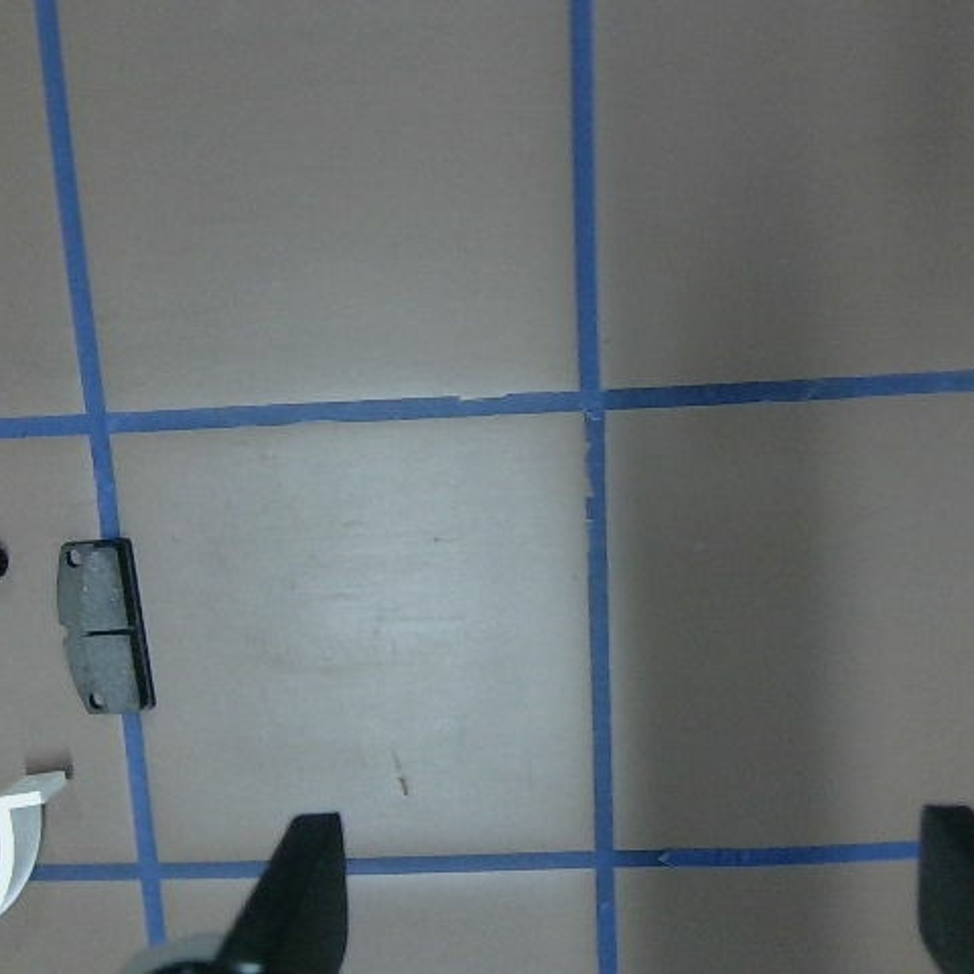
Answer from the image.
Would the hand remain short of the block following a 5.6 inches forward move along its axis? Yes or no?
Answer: Yes.
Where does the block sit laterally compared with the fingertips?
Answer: 9.2 inches to the left.
